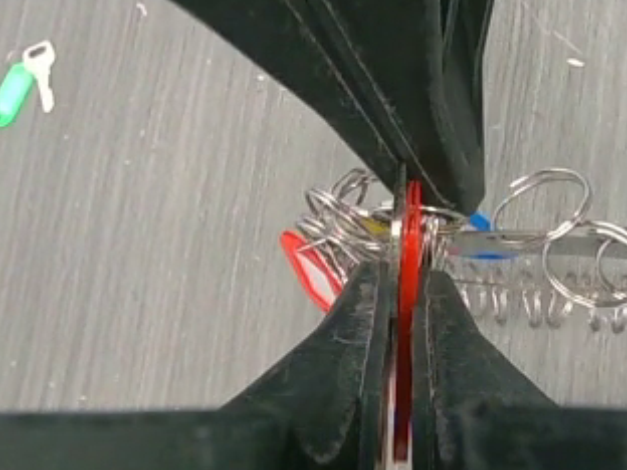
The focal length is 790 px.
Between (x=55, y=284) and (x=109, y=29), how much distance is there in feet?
0.583

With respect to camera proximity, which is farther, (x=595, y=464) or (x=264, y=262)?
(x=264, y=262)

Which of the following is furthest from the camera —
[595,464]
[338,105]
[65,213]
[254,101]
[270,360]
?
[65,213]

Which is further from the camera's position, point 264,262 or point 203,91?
point 203,91

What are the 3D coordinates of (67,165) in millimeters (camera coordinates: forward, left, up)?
(556, 166, 48)

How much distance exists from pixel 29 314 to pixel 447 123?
48.0 centimetres

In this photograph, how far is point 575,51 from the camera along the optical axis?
0.410 metres

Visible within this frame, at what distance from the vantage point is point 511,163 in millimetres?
418

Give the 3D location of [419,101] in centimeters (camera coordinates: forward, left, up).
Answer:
(11.6, -1.6, 2.0)

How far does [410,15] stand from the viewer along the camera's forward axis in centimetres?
10.0

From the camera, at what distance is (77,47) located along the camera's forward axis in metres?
0.567

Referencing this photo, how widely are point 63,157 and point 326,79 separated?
47.6 centimetres

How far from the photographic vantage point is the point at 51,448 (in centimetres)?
3.6

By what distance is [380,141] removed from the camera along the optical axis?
0.129 m

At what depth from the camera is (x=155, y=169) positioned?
52.2 cm

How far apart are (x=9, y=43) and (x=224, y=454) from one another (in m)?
0.621

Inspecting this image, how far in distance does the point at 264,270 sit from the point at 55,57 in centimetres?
23.4

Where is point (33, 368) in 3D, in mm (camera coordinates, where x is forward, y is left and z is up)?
(543, 181, -86)

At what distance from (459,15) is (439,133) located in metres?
0.025

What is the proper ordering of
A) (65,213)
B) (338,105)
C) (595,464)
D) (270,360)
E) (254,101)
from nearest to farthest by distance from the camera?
(595,464) < (338,105) < (270,360) < (254,101) < (65,213)

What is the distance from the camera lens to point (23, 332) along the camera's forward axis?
551 mm

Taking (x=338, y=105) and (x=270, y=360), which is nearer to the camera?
(x=338, y=105)

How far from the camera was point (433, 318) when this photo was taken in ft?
0.363
